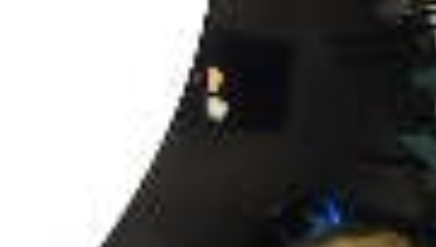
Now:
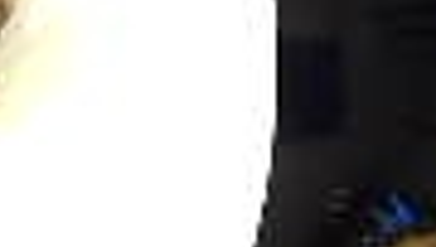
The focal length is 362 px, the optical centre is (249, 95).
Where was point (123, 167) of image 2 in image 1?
[85, 21]
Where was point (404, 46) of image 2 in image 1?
[356, 73]
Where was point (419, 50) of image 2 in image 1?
[370, 81]
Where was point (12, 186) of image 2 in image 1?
[5, 12]
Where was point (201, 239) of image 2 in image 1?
[131, 96]
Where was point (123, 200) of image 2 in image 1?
[79, 46]
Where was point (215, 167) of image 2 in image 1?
[152, 44]
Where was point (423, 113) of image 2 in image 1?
[369, 140]
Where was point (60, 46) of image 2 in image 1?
out of view
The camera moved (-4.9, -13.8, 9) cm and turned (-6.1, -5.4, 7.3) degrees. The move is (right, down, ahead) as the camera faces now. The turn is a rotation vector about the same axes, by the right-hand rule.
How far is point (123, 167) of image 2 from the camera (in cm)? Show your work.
In image 1: (85, 21)
Lens distortion: too large to triangulate
Depth ≈ 24.4 cm
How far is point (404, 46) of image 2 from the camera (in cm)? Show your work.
In image 1: (356, 73)
Lens distortion: too large to triangulate
Depth ≈ 156.2 cm
